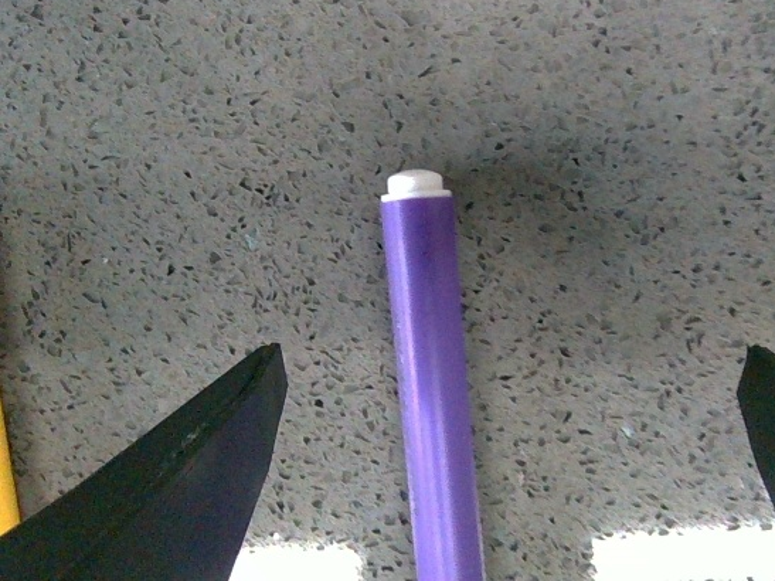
From the tips of the fingers, how far is it to the purple pen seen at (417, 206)? -> 3.8 centimetres.
